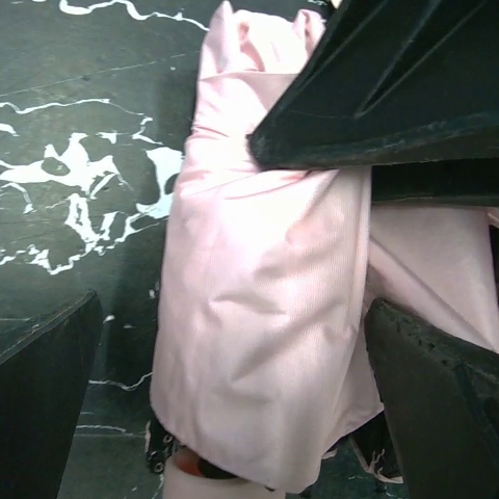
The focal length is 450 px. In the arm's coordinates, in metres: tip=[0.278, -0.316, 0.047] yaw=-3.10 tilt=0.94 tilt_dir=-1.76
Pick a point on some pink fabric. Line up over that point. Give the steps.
Pink fabric: at (286, 252)
Where the gripper would land: (230, 307)
Error right in the picture ≈ 0.005 m
Error up in the picture ≈ 0.017 m
Picture right, in the arm's axes = (cos(yaw), sin(yaw)) = (cos(-3.10), sin(-3.10)) = (-0.999, -0.042)
Picture up, in the arm's axes = (-sin(yaw), cos(yaw)) = (0.042, -0.999)
Move = error right * picture right + error up * picture up = 0.005 * (-0.999, -0.042) + 0.017 * (0.042, -0.999) = (-0.004, -0.017) m
Goal = tip + move = (0.278, -0.316) + (-0.004, -0.017) = (0.274, -0.333) m
Length of the move = sqrt((-0.004)^2 + (-0.017)^2) = 0.017 m
Lined up already (within 0.02 m)? 0.017 < 0.02, so yes
